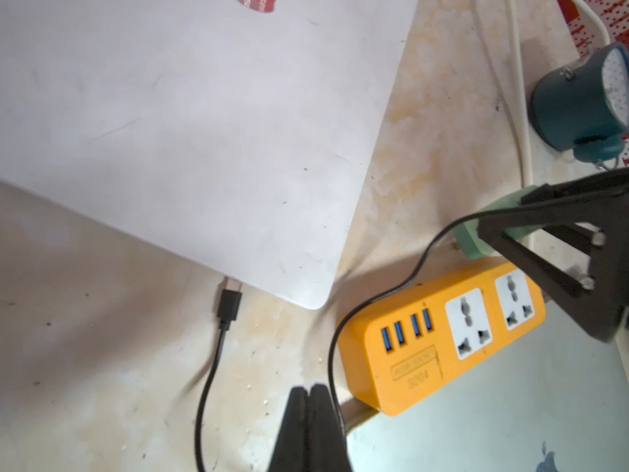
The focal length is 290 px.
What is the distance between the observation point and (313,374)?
17.3 centimetres

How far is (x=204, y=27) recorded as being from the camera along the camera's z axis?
6.22 inches

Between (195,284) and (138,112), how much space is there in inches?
3.28

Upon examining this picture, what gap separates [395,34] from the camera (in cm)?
22.1

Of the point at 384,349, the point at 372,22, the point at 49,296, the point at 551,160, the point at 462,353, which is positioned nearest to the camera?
the point at 49,296

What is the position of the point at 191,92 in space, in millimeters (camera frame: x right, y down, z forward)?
(-64, -70, 151)

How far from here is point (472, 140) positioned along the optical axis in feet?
0.874

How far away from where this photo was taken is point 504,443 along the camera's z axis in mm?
212

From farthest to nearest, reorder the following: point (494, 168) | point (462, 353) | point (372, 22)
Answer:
point (494, 168)
point (372, 22)
point (462, 353)

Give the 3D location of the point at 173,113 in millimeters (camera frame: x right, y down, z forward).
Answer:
(-71, -58, 145)

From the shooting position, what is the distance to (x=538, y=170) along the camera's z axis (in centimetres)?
30.4

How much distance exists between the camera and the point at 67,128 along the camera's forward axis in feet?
0.412

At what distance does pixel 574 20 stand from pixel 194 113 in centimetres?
55.1

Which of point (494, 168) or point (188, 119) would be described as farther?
point (494, 168)

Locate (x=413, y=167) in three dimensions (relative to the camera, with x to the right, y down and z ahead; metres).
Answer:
(0.076, -0.050, 0.230)

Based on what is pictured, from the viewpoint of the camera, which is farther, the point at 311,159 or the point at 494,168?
the point at 494,168

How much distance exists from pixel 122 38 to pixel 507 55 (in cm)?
34.8

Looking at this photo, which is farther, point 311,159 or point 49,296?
point 311,159

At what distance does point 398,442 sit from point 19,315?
200 mm

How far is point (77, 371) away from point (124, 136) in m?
0.101

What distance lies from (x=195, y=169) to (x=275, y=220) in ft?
0.155

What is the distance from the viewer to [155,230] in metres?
0.136

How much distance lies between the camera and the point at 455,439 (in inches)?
7.63
